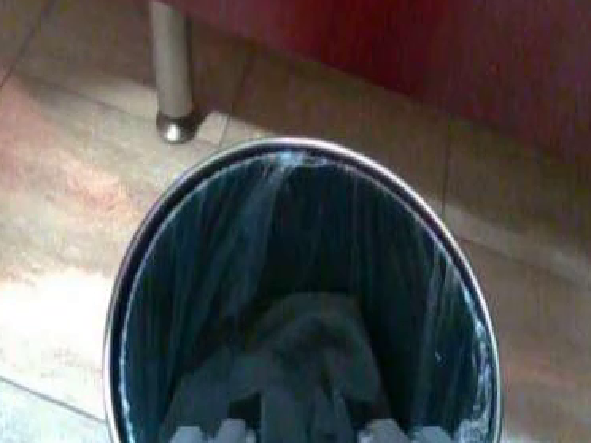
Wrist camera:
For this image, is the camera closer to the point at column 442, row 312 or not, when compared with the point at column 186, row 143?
Yes.

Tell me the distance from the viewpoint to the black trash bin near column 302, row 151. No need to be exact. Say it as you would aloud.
Thirty-five centimetres.

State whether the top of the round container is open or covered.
Open

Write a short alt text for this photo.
Looking down into a lined round bin on a sunlit tiled floor.

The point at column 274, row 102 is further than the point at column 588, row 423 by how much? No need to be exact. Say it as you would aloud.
Fourteen centimetres.

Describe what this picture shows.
A round, open bin with a dark plastic liner and a metallic rim stands on a tiled floor, near a metal leg beneath a red piece of furniture, with gripper tips visible at the bottom edge.

